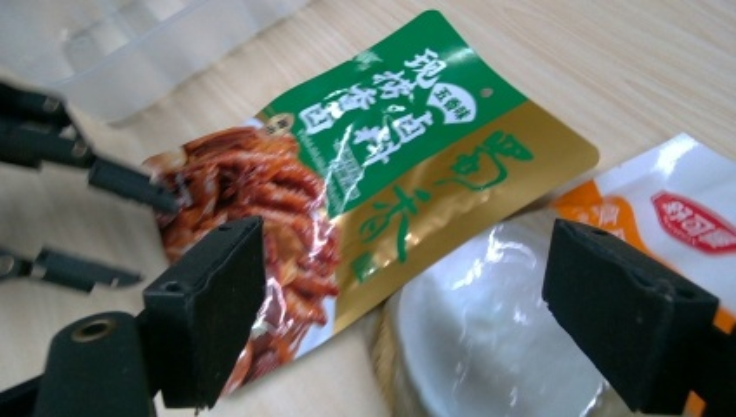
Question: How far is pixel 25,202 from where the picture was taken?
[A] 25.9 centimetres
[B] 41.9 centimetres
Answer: A

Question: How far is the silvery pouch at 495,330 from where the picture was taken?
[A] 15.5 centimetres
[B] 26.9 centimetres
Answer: A

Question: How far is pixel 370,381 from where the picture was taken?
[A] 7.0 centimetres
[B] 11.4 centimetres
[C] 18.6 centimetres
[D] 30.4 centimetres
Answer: C

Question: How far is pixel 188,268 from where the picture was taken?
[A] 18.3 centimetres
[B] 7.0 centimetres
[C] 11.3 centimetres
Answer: B

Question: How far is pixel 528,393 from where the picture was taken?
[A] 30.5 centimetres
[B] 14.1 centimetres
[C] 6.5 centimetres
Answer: B

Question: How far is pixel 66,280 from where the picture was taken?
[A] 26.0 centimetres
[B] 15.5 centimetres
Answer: B

